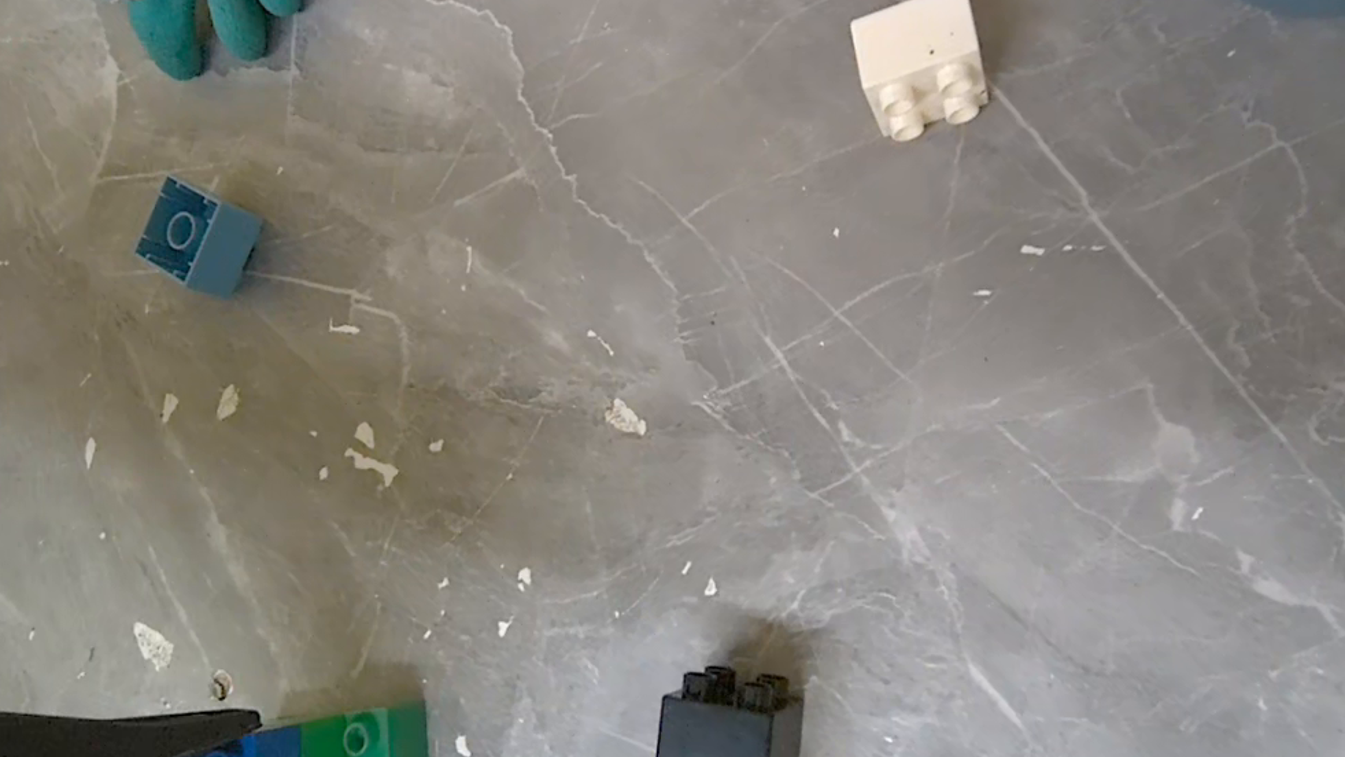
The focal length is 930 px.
Q: Swiping on a touchscreen showing this image from the white brick at (917, 55) straight over to the loose blue square brick at (202, 236), would the swipe go left or right?
A: left
Q: Taking error as where the robot ended minus where it should be, in image x increasing rightward: if it should be at the loose blue square brick at (202, 236) but ended at the white brick at (917, 55), is the error negative or positive?
A: positive
